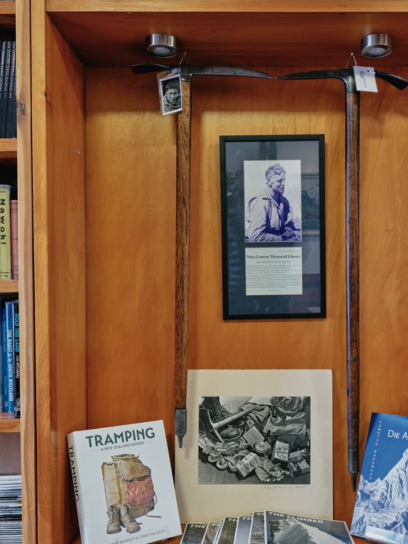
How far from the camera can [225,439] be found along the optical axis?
1.52 meters

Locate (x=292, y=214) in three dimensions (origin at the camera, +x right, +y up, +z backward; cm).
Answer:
(24, 15, -155)

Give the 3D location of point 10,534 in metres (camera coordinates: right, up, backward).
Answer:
(-0.44, -0.60, -1.35)

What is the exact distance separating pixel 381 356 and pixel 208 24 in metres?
0.92

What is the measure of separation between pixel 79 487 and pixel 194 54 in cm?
110

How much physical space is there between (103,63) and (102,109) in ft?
0.39

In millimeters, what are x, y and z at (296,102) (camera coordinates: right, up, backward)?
(251, 448, -1586)

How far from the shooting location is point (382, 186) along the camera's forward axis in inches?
60.8

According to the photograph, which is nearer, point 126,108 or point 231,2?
point 231,2

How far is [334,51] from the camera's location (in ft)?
4.97

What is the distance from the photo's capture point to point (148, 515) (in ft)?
4.46

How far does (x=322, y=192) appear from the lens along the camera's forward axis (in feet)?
5.08

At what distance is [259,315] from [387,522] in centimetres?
60

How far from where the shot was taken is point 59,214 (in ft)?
4.61

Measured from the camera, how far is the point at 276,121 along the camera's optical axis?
1.59 metres

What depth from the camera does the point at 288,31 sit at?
4.61 feet

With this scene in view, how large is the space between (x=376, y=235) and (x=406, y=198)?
0.13 m

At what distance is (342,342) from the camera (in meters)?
1.53

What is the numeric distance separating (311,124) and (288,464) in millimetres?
906

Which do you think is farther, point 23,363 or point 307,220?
point 307,220
